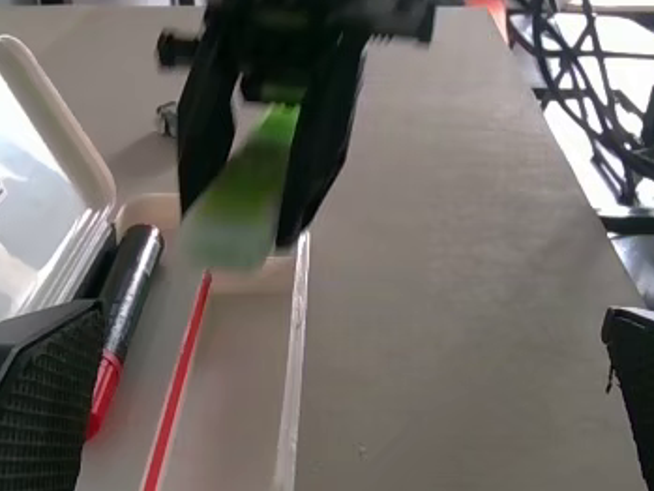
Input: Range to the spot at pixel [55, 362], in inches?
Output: About 3.2 in.
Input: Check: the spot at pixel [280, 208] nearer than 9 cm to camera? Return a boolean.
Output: False
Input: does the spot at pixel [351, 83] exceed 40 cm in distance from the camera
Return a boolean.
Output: False
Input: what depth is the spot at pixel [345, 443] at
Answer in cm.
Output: About 24.2 cm.
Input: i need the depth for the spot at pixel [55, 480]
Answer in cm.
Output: About 8.1 cm.
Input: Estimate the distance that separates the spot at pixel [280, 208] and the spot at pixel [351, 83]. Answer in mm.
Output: About 47 mm.
